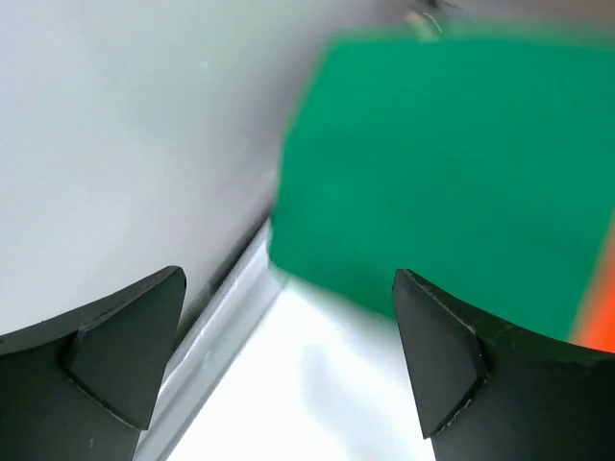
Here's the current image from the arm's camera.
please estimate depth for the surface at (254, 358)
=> Approximately 38.4 cm.
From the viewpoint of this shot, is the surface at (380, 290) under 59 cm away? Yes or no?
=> Yes.
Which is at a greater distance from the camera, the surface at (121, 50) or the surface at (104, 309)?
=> The surface at (121, 50).
